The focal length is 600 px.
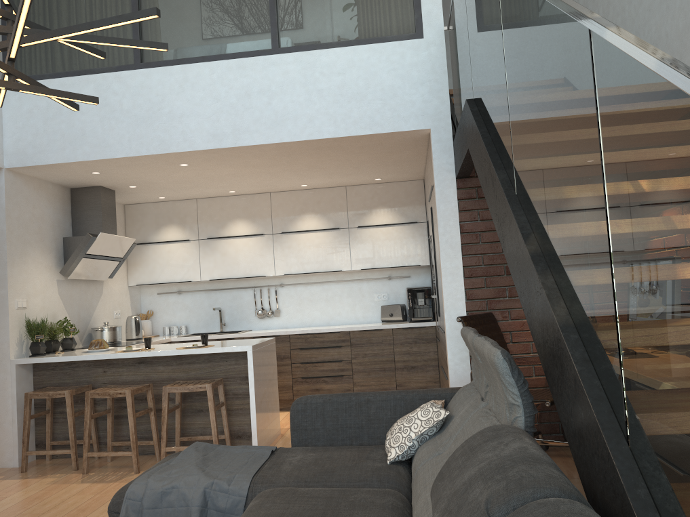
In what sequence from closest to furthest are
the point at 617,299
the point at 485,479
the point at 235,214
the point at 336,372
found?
the point at 617,299, the point at 485,479, the point at 336,372, the point at 235,214

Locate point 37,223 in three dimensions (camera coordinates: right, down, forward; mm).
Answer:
(-2703, -304, 5291)

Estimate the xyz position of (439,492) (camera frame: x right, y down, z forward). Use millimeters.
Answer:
(265, 657, 1688)

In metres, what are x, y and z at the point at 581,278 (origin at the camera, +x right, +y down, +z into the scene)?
(0.62, 0.05, 1.56)

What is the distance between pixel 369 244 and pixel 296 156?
1798 mm

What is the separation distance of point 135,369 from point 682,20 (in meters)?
4.51

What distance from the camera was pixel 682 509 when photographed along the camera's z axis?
3.45 feet

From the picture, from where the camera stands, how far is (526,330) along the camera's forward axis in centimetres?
439

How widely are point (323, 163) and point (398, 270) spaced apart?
1908 mm

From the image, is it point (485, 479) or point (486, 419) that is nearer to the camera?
point (485, 479)

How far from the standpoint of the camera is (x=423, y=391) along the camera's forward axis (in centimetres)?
318

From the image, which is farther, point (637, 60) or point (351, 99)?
point (351, 99)

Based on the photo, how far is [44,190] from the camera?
214 inches

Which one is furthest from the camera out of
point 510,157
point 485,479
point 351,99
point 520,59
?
point 351,99

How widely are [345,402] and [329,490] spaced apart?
801mm

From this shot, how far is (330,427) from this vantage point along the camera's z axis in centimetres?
321

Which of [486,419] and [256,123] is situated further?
[256,123]

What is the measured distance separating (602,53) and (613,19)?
360cm

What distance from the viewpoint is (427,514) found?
1923mm

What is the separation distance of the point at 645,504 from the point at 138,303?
6685 millimetres

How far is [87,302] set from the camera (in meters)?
6.01

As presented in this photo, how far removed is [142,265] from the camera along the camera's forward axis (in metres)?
6.90

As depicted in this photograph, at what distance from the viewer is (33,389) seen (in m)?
5.01
